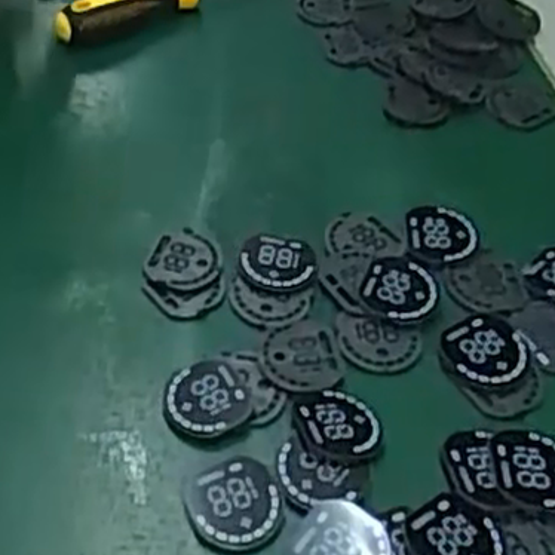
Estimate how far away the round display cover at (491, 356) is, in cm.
38.4
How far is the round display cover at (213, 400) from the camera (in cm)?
37.3
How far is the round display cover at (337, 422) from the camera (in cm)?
36.2
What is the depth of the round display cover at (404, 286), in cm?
40.8
